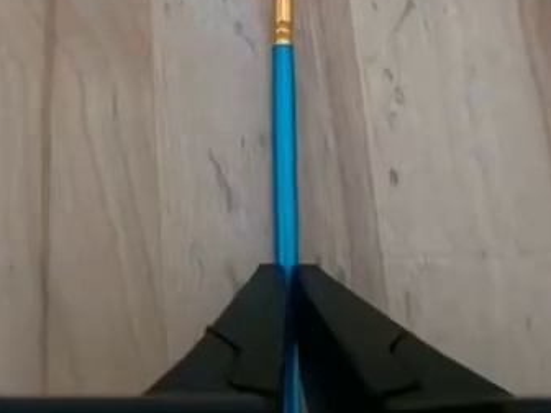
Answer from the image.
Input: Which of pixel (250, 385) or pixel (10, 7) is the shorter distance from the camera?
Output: pixel (250, 385)
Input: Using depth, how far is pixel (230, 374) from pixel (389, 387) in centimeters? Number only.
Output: 1.8
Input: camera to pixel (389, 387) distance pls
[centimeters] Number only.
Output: 6.1
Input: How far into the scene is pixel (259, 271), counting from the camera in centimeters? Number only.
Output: 10.2
